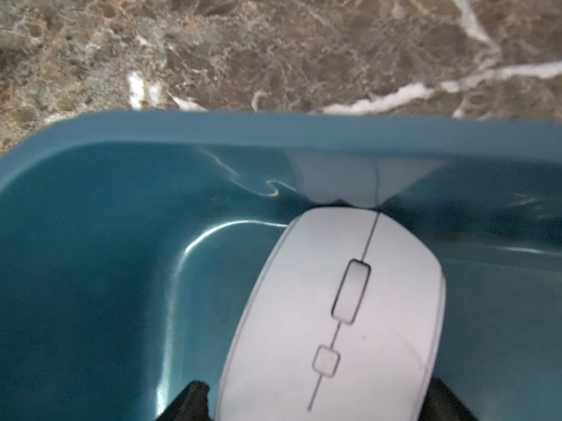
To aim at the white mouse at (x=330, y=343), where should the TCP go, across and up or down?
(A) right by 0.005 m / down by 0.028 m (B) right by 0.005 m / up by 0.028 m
(B)
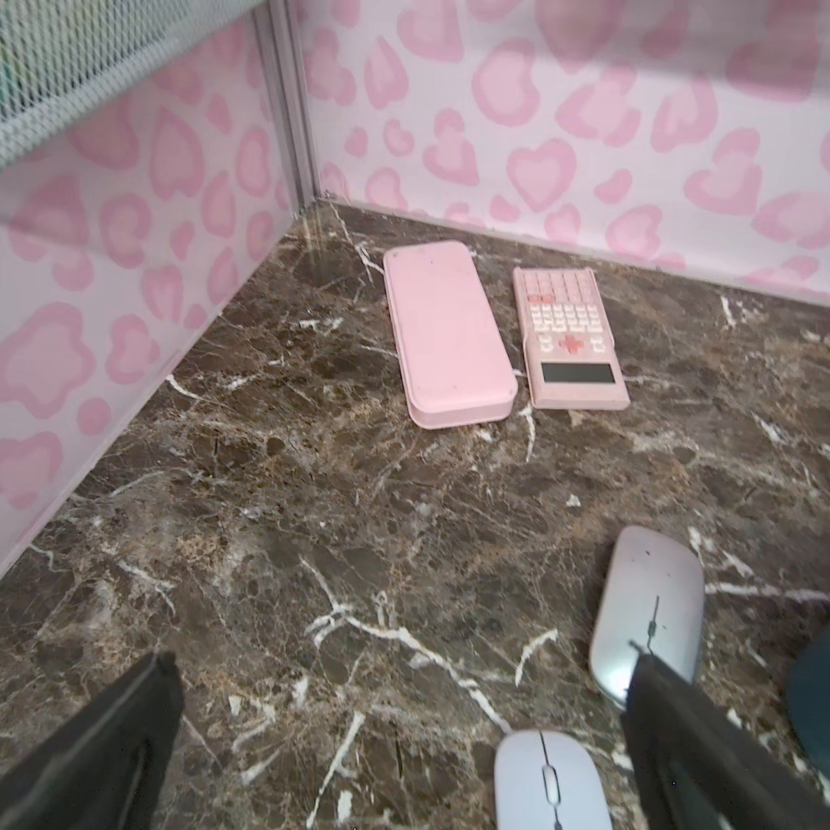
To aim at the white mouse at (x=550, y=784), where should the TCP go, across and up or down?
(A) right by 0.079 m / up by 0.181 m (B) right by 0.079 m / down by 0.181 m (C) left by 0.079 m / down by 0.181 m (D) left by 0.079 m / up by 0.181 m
(B)
